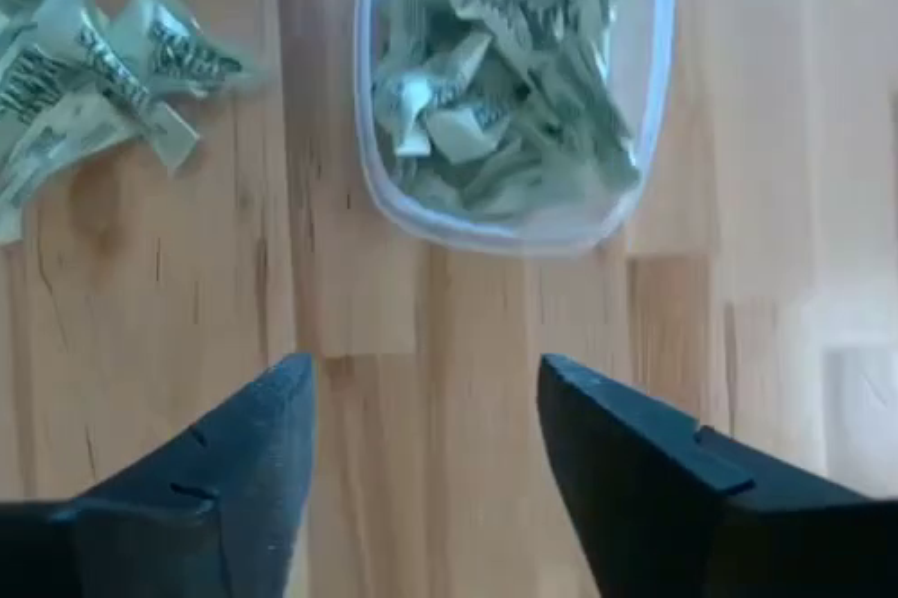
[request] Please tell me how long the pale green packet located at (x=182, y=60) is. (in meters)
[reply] Roughly 0.042 meters.
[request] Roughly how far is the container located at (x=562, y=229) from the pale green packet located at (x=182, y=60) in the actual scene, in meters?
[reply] Roughly 0.134 meters.
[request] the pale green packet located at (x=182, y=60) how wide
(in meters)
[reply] Roughly 0.026 meters.
